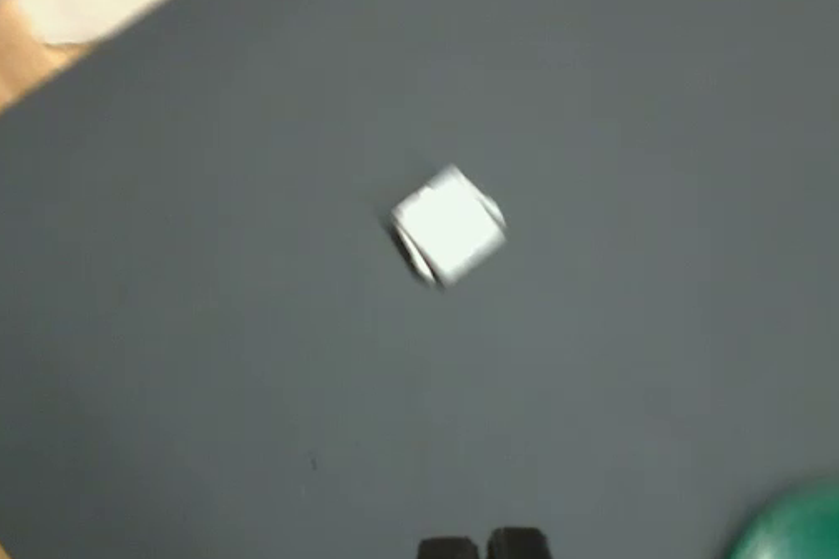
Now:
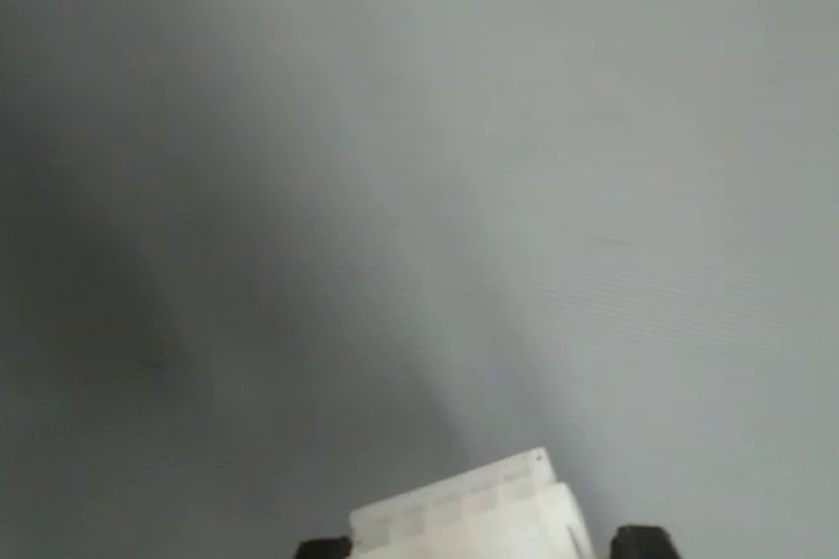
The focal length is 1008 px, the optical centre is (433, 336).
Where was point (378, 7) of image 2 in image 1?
[410, 58]
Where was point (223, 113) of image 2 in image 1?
[348, 112]
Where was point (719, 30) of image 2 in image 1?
[564, 46]
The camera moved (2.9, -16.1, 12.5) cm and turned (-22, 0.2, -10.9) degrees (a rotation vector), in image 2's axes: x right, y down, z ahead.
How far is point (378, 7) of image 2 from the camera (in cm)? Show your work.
In image 1: (410, 58)
Lens distortion: small
Without the rotation = (410, 58) rotated by (22, -0.2, 10.9) degrees = (508, -432)
Shift in y = -432 − 7 = -439 px
Pixels from centre = -432 − 336 = -768 px
Depth = (focal length × move down − pixels from centre × move ahead) / shift = (1008 × (-16.1) − (-768) × 12.5) / (-439) = (-16228.8 − (-9600)) / (-439) = -6628.8 / (-439) = 15.1 cm
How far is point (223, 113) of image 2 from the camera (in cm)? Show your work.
In image 1: (348, 112)
Lens distortion: small
Without the rotation = (348, 112) rotated by (22, -0.2, 10.9) degrees = (422, -371)
Shift in y = -371 − 113 = -484 px
Pixels from centre = -371 − 336 = -707 px
Depth = (focal length × move down − pixels from centre × move ahead) / shift = (1008 × (-16.1) − (-707) × 12.5) / (-484) = (-16228.8 − (-8837.5)) / (-484) = -7391.3 / (-484) = 15.3 cm
